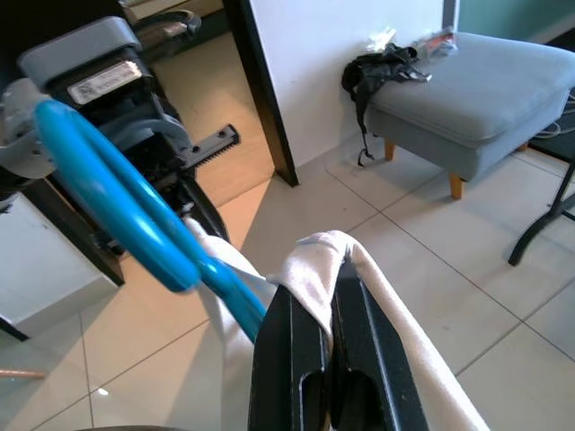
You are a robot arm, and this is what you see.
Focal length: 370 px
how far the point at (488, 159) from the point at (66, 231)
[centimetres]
126.0 centimetres
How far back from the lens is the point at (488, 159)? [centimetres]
103.8 centimetres
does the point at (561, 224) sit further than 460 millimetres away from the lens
Yes
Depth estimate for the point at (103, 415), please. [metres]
0.970 metres
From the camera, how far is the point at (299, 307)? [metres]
0.075 metres
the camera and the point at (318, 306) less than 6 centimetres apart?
No
